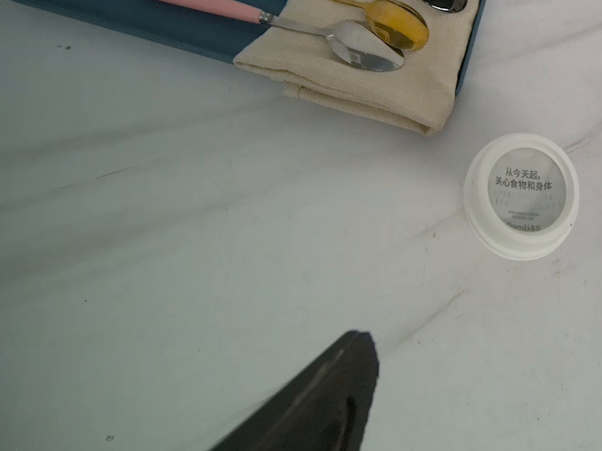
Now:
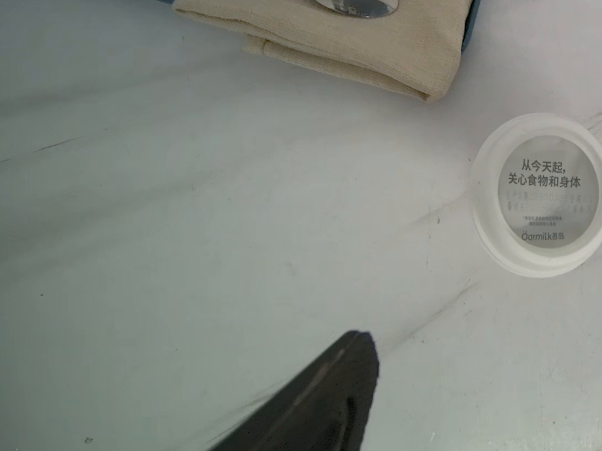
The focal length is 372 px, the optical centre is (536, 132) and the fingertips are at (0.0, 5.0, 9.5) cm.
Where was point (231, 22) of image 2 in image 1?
[277, 72]
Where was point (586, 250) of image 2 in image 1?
[559, 232]
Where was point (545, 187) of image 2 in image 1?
[524, 189]
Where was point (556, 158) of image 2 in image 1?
[532, 168]
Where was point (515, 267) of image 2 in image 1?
[502, 249]
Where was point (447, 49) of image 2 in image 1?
[443, 93]
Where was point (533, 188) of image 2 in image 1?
[515, 190]
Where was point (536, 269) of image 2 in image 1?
[519, 250]
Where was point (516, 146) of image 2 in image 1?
[500, 155]
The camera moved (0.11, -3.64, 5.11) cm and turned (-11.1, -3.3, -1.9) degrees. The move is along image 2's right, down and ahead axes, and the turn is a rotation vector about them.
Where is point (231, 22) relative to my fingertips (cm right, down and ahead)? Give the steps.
In image 1: (277, 72)
Lens distortion: small
With the camera's turn undone = (277, 72) rotated by (11.1, 3.3, 1.9) degrees = (298, -10)
Shift in x = 298 - 231 = 67 px
Pixels from centre = 298 - 536 = -238 px
Depth = (focal length * move right - pixels from centre * move ahead) / shift = (372 * 0.11 - (-238) * 5.11) / 67 = (40.92 - (-1216.18)) / 67 = 1257.1 / 67 = 18.8 cm
Right of the camera: about -15.5 cm
Down from the camera: about -5.2 cm
Offset = (right, down, depth) - fingertips = (-15.5, -5.2, 18.8) - (0.0, 5.0, 9.5) = (-15.5, -10.2, 9.3) cm
Would closing now pinch that exact spot? no
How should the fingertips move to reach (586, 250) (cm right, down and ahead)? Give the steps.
In image 1: (559, 232)
Lens distortion: small
With the camera's turn undone = (559, 232) rotated by (11.1, 3.3, 1.9) degrees = (578, 159)
Shift in y = 159 - 250 = -91 px
Pixels from centre = 159 - 132 = 27 px
Depth = (focal length * move down - pixels from centre * move ahead) / shift = (372 * (-3.64) - 27 * 5.11) / (-91) = (-1354.08 - 137.97) / (-91) = -1492.05 / (-91) = 16.4 cm
Right of the camera: about 2.2 cm
Down from the camera: about 4.9 cm
Offset = (right, down, depth) - fingertips = (2.2, 4.9, 16.4) - (0.0, 5.0, 9.5) = (2.2, -0.1, 6.9) cm
Would closing now pinch that exact spot? no
